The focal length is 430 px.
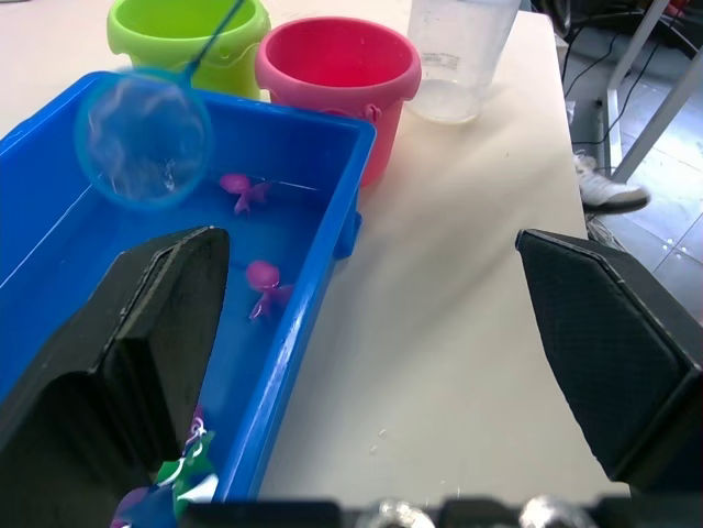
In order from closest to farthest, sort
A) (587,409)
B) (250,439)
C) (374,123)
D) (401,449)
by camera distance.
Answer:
(587,409) → (250,439) → (401,449) → (374,123)

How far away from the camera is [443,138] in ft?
1.390

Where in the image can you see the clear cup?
(457, 56)

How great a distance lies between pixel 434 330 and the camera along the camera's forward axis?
0.267m

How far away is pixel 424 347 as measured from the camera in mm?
258

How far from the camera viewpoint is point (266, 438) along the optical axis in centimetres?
15.7

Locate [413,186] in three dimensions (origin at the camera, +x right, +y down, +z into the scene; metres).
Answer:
(0.055, -0.063, 0.367)

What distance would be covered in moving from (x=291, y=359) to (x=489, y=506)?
14.2 cm

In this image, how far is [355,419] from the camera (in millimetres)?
227

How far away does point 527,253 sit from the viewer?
0.097m

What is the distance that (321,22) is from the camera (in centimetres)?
33.7

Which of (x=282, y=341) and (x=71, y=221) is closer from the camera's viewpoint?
(x=282, y=341)

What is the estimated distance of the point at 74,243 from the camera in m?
0.277

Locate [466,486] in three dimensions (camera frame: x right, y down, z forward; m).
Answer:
(0.057, 0.109, 0.207)

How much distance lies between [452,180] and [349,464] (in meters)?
0.252

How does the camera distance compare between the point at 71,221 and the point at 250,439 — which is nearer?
the point at 250,439

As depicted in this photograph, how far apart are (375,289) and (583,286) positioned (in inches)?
8.37

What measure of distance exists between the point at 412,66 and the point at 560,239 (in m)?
0.255
